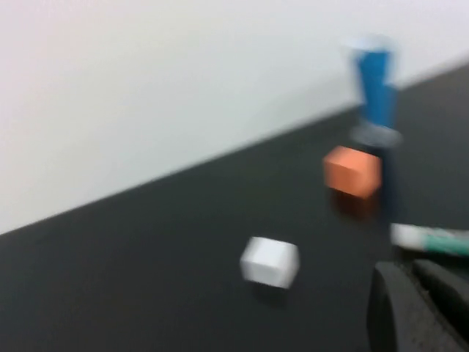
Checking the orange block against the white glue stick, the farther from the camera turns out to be the orange block.
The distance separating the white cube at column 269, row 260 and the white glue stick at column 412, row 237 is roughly 13.6 cm.
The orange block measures 4.9 cm across.
